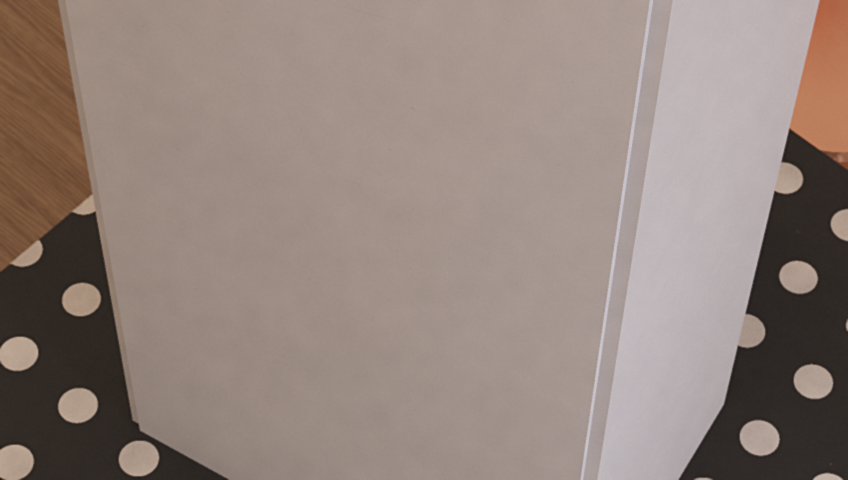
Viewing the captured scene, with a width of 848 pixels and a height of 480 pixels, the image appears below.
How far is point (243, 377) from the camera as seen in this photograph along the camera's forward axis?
143.1cm

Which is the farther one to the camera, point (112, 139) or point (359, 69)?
point (112, 139)

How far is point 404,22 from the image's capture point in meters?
1.06

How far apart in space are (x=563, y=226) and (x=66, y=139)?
64.56 inches

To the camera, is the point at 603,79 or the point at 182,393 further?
the point at 182,393

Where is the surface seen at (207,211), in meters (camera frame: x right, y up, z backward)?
(-0.110, 0.015, -1.297)

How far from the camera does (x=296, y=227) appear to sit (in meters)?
1.26

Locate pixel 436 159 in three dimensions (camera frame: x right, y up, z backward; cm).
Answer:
(0.6, 3.6, -113.5)

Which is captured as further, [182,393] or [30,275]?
[30,275]

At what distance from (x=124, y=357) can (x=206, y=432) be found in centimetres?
6.7

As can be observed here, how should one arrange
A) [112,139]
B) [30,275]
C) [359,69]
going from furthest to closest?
1. [30,275]
2. [112,139]
3. [359,69]

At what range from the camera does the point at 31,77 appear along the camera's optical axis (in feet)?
8.99

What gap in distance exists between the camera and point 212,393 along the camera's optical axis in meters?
1.47

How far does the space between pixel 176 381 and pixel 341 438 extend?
12.1 centimetres

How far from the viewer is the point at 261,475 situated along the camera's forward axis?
5.009ft

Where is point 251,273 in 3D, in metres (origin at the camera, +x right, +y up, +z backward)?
(-0.090, -0.017, -1.324)

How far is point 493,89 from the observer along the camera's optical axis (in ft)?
3.50

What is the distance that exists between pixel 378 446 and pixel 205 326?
0.12 metres

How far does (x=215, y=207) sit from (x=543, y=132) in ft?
0.88

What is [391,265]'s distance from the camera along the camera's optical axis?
123.5 cm

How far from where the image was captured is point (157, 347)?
1464 mm

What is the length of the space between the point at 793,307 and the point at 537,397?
41.5cm

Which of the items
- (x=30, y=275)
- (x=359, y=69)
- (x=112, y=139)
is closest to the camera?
(x=359, y=69)
